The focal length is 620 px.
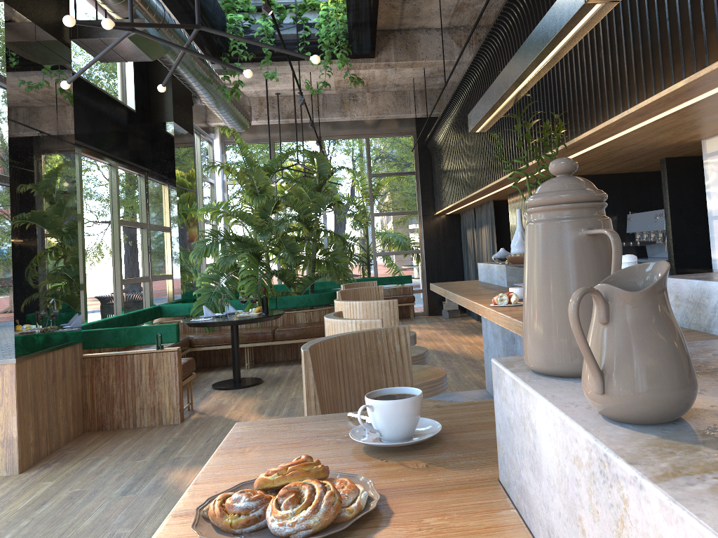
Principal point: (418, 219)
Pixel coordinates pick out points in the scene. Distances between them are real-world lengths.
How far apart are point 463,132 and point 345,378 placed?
7506 millimetres

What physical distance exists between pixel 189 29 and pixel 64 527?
5499 millimetres

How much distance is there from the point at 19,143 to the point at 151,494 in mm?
2655

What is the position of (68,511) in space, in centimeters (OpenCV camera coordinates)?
(-197, 165, 351)

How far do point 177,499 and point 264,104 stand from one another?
9.21 m

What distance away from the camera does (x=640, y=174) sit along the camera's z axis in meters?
6.72

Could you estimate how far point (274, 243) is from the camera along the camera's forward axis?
8.93 meters

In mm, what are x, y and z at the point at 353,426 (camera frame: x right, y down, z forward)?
(-110, 352, 1054)

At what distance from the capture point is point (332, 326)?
2.22m

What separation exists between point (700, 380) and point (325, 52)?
7.61 metres

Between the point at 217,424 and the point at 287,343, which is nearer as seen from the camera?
the point at 217,424

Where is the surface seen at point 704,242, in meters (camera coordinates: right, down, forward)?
(2.57, 0.20, 5.59)

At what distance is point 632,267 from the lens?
52 centimetres

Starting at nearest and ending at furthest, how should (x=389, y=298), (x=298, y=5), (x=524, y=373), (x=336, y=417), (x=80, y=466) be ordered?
(x=524, y=373) → (x=336, y=417) → (x=80, y=466) → (x=298, y=5) → (x=389, y=298)

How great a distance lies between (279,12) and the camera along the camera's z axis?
8284 millimetres

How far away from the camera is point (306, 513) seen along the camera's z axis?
2.10ft

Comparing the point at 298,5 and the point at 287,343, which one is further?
the point at 298,5

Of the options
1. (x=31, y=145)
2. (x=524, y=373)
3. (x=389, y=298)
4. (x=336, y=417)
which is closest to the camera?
(x=524, y=373)

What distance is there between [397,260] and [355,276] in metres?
0.90

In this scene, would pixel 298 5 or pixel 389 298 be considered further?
pixel 389 298

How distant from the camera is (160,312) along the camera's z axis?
26.5 ft

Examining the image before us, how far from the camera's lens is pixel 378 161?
42.2 ft

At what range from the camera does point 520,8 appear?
18.1 ft
